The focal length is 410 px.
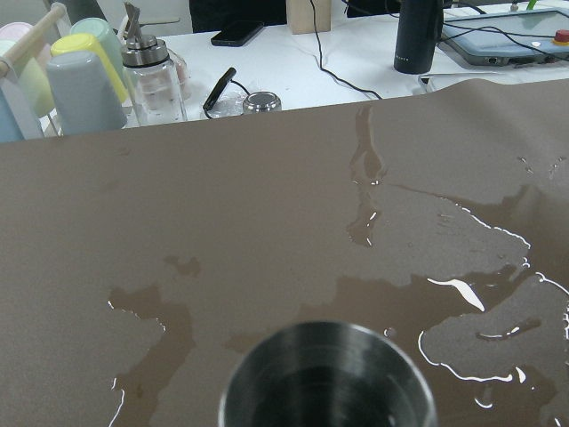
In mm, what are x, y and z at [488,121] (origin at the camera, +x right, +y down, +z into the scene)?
(203, -94, 411)

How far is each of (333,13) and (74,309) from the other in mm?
1004

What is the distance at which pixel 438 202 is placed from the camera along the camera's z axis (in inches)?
12.73

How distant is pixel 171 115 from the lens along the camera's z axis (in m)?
0.491

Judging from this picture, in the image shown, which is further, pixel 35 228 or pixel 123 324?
pixel 35 228

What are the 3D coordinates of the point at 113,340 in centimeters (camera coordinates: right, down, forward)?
(-10.1, 7.3, 24.3)

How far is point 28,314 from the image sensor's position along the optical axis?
0.260m

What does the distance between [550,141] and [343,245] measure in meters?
0.238

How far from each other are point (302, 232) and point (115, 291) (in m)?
0.134

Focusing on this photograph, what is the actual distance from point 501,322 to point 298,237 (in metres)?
0.139

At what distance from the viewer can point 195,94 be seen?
0.746 m

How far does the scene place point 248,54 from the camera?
895mm

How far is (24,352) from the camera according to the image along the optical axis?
0.239 m

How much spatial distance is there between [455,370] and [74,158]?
1.219 ft

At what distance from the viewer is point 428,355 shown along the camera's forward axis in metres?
0.225

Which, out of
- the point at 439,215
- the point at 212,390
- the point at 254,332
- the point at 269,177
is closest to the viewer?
the point at 212,390

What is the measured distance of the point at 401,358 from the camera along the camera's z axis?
9.8 centimetres

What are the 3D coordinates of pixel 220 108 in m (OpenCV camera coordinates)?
(-0.107, -0.175, 0.679)

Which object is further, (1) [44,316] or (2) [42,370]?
(1) [44,316]

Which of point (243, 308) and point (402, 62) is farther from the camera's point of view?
point (402, 62)

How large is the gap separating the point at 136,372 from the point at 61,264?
113mm

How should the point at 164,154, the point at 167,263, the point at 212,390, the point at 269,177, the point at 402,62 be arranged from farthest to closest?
the point at 402,62, the point at 164,154, the point at 269,177, the point at 167,263, the point at 212,390

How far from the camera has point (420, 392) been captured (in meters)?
0.093
